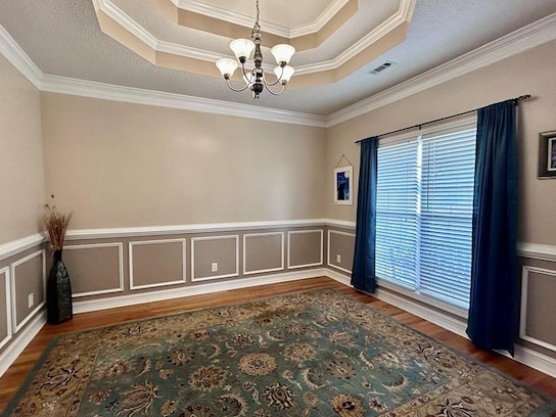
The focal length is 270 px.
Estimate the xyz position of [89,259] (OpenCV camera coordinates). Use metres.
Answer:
(-2.37, 0.64, 3.28)

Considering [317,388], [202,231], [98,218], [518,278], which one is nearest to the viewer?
[317,388]

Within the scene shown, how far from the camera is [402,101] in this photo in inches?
138

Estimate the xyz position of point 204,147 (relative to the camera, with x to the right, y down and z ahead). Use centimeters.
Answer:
(-109, -89, 396)

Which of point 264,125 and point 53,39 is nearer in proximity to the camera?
point 53,39

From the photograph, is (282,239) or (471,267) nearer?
(471,267)

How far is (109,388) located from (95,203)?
2.23 metres

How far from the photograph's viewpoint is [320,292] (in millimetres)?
4018

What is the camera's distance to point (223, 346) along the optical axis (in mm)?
2532

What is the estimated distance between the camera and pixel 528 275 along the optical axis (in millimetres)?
2431

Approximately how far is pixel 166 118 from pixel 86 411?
3255 mm

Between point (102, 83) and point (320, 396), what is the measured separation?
13.1 ft

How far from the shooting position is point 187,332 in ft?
9.14

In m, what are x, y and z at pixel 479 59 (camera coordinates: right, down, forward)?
(1.95, -1.44, 2.71)

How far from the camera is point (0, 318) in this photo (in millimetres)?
2105

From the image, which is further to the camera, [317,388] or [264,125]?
[264,125]

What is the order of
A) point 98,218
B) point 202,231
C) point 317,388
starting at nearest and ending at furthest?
point 317,388 → point 98,218 → point 202,231

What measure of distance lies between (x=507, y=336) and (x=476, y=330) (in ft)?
0.71

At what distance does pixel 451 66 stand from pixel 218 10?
2.46 meters

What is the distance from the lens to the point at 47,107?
3.05m

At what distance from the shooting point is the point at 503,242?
8.18 ft

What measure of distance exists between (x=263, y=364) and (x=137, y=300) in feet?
7.08

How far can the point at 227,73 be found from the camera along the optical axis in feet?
7.35
